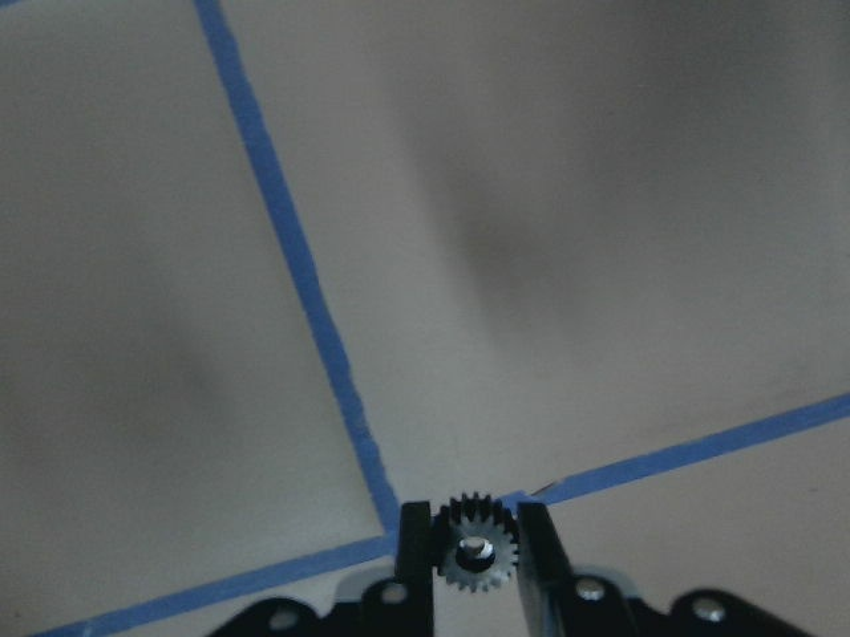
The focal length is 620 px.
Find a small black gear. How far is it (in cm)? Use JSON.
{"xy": [473, 527], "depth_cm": 15.1}
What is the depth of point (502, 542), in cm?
15.0
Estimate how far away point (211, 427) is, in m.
0.225
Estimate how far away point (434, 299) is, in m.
0.216
